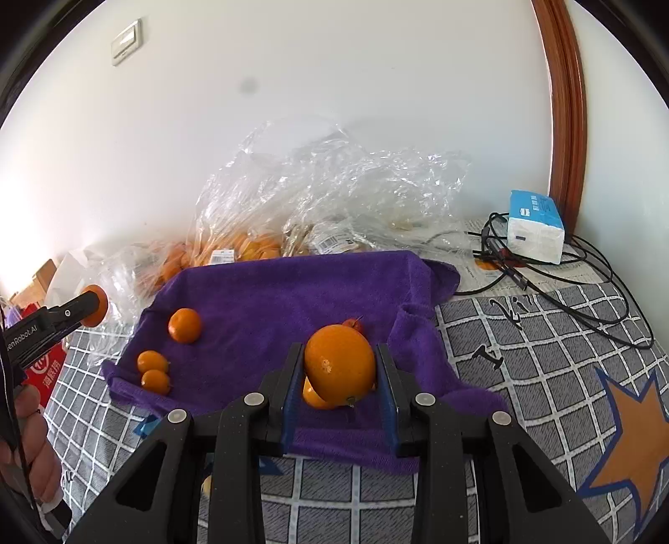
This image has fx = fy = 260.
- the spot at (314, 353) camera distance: 0.102 m
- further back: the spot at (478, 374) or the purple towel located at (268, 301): the purple towel located at (268, 301)
